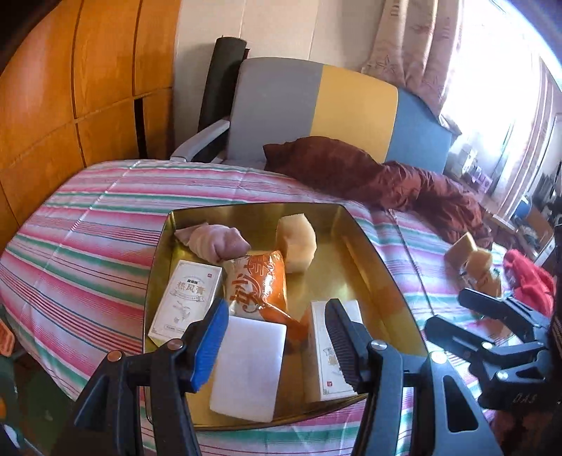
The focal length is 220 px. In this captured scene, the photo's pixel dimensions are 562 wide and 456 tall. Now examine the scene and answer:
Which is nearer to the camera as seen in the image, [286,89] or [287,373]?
[287,373]

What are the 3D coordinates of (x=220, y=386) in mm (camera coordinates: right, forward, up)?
(-49, 156, -123)

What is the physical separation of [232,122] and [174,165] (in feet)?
1.811

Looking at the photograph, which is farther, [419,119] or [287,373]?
[419,119]

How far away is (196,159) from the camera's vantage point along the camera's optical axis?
1.060 meters

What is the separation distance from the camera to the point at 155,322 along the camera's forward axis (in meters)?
0.169

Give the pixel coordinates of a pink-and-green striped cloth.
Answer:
[88, 246]

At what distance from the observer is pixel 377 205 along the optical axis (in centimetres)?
44.5

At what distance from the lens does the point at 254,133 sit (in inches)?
35.84

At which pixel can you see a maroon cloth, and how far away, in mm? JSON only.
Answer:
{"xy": [369, 172], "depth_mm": 398}

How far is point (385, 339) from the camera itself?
233mm

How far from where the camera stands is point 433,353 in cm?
6.2

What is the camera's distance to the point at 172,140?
120.6 cm

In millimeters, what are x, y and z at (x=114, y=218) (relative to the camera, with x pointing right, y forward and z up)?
(-314, 332, 53)

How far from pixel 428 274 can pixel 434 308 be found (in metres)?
0.079

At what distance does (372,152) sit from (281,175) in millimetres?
641

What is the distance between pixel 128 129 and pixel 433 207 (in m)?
1.281

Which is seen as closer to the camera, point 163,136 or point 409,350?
point 409,350

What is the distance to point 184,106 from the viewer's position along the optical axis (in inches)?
42.34
